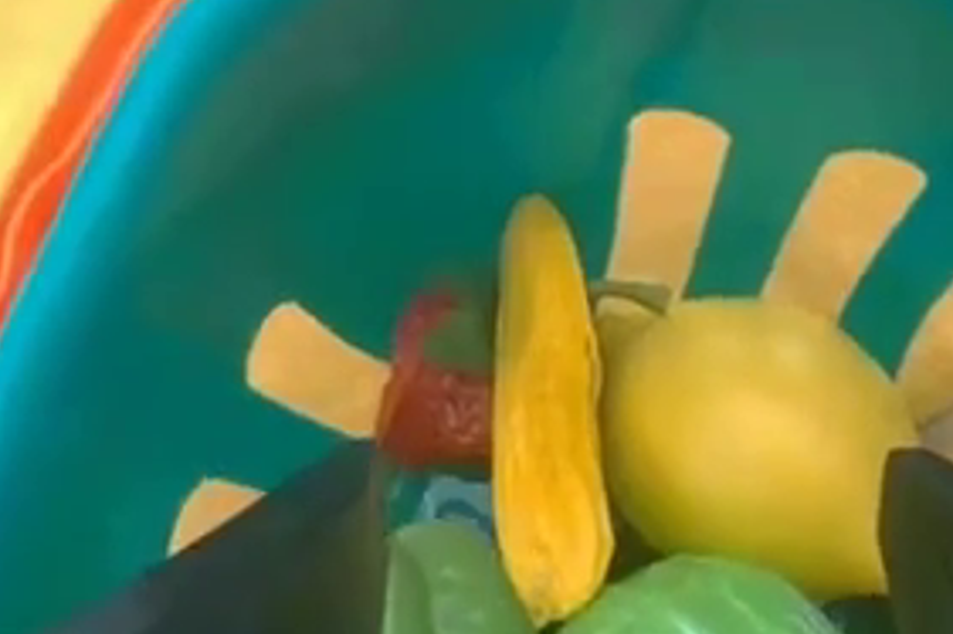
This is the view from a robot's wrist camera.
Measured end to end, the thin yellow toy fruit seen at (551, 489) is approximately 59 millimeters.
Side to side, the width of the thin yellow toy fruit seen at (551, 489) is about 14 millimeters.
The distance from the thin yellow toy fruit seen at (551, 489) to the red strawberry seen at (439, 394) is 35 millimeters.
